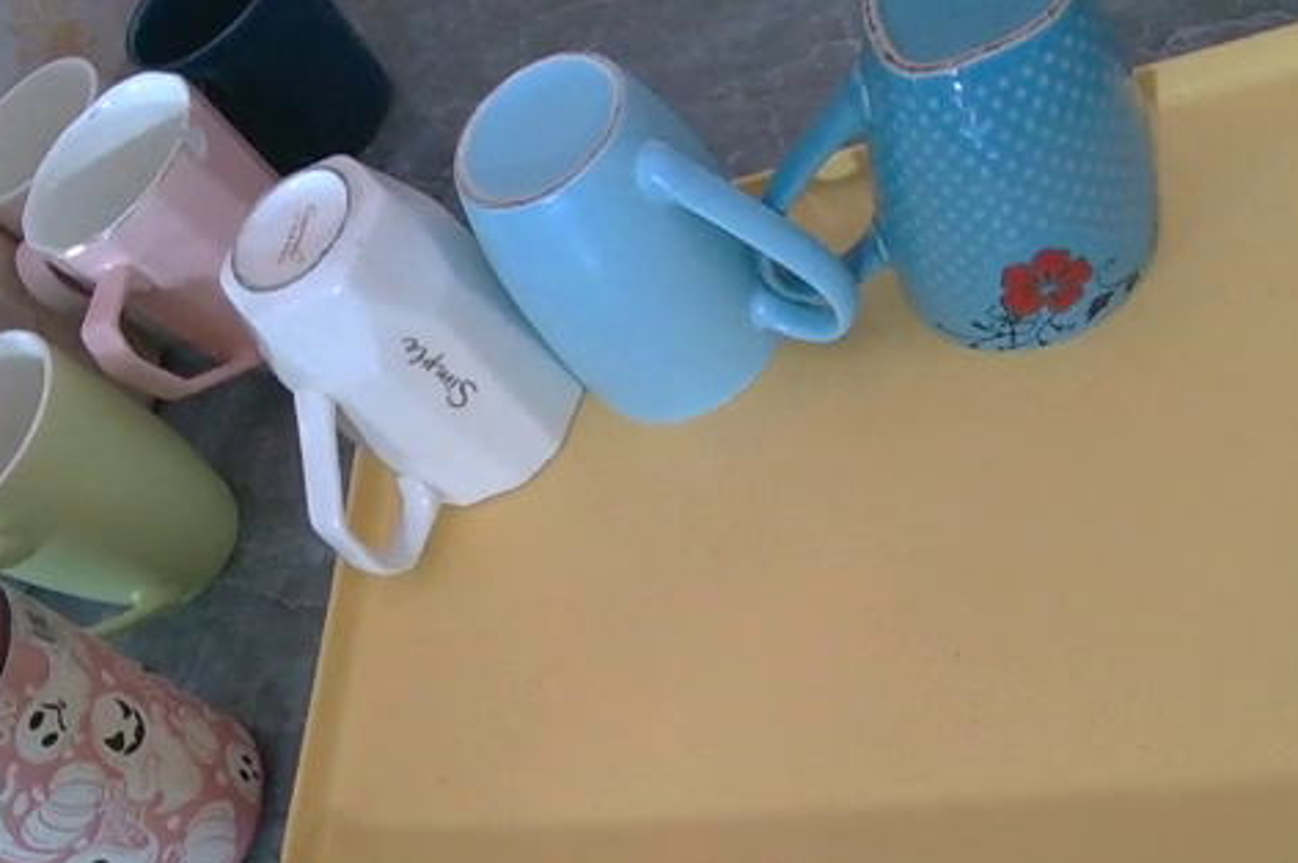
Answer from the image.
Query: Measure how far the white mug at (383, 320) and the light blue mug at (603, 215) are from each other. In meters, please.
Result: 0.075 m
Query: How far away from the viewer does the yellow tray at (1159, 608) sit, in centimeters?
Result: 28.5 cm
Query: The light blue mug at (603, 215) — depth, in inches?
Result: 11.9 in
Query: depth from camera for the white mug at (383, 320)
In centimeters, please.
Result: 32.1 cm
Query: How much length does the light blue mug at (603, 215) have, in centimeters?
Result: 12.3 cm
